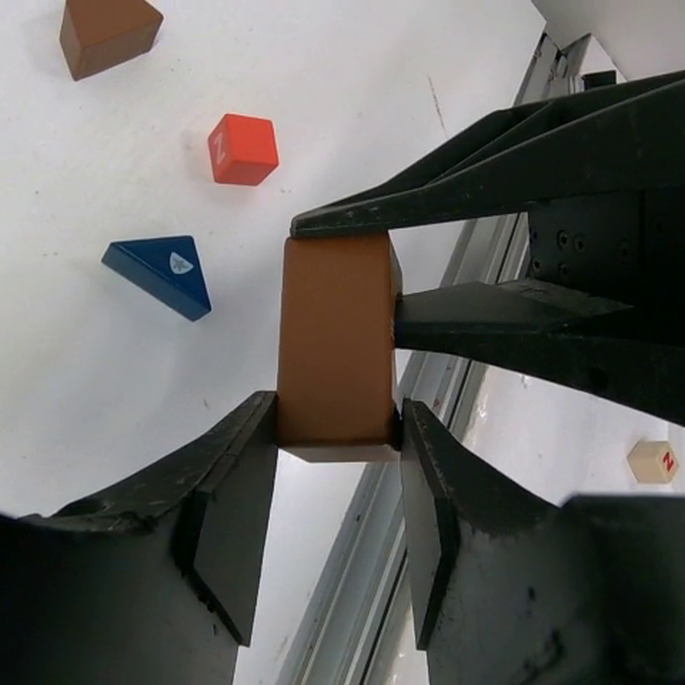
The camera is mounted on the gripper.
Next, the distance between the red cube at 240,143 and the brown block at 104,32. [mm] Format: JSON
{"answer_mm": 84}
